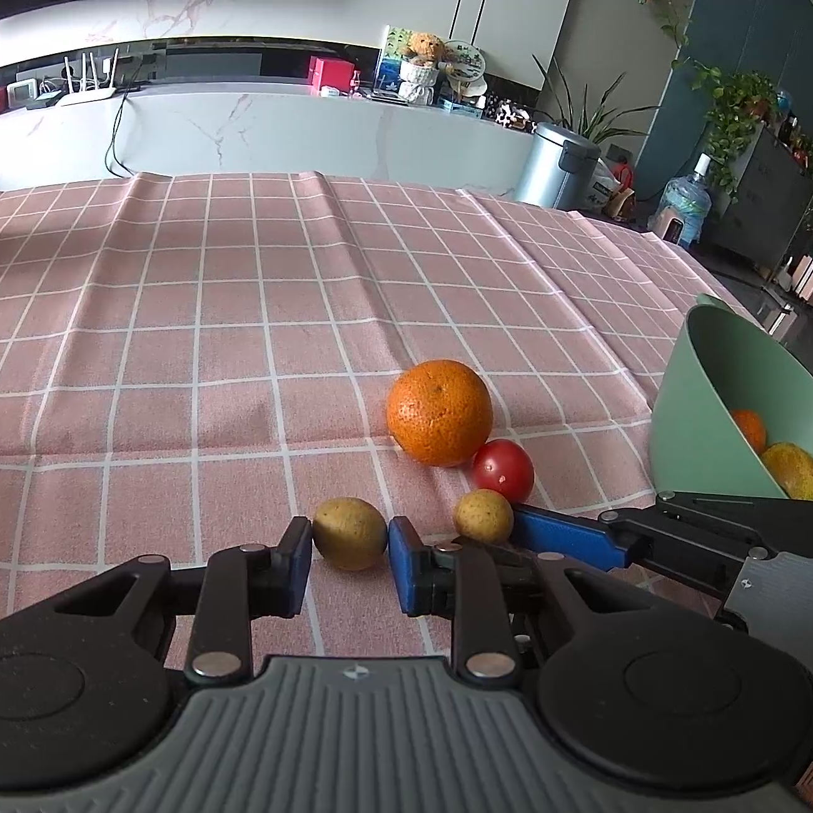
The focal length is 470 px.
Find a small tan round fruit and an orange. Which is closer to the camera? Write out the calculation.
Small tan round fruit: at (347, 529), depth ~ 14.7 cm
Orange: at (438, 404), depth ~ 18.4 cm
Depths: 14.7 < 18.4
Closer to the camera: small tan round fruit
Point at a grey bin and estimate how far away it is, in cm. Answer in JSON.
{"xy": [563, 159], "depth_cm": 125.9}
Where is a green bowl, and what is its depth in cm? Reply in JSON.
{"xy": [726, 365], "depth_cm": 24.3}
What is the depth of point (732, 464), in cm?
14.4
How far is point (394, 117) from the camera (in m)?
1.366
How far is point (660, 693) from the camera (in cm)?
4.4
